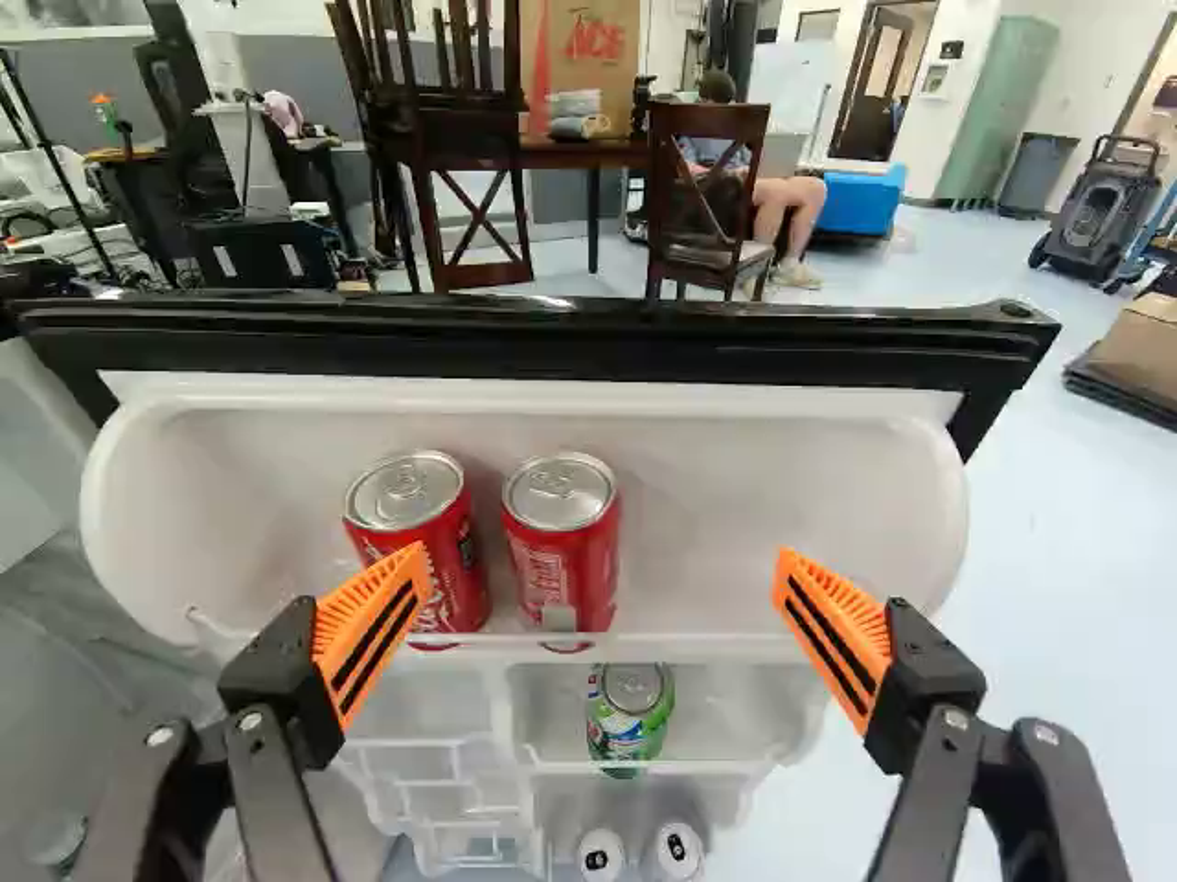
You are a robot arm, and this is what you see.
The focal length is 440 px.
Q: Width of the red can near (561,504) please. Use a full sentence.
A: The physical width of the red can near (561,504) comes out to 2.0 inches.
Q: What's the as-the-crow-flies distance from the red can near (561,504) to the green can near (631,697)? Use a full sentence.
A: The straight-line distance between the red can near (561,504) and the green can near (631,697) is 7.4 inches.
Q: how long is the thing, the red can near (561,504)
Use a full sentence.
A: Measured end to end, the red can near (561,504) is approximately 3.6 inches.
Q: Camera-wise, the green can near (631,697) or the red can near (561,504), which is closer? Use a full sentence.
A: Of the green can near (631,697) and the red can near (561,504), the one in front from the camera's view is the red can.
Q: Depth estimate for the fridge near (754,427), please. Use a full sentence.
A: The distance from the camera to the fridge near (754,427) is 8.5 inches.
